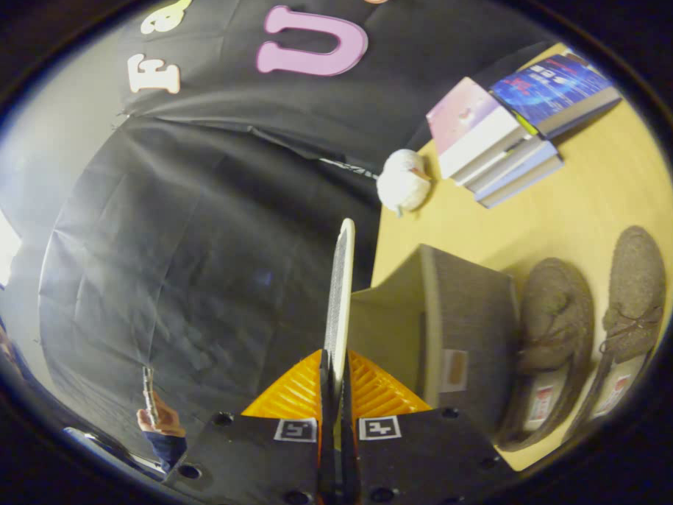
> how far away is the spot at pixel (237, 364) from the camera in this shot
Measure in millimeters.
633 millimeters
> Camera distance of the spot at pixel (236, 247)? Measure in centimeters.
74.4 centimeters
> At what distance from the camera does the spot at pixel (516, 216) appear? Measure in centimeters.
28.2 centimeters
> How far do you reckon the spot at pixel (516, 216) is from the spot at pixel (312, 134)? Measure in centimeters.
81.2 centimeters
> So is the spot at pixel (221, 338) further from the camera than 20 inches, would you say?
yes
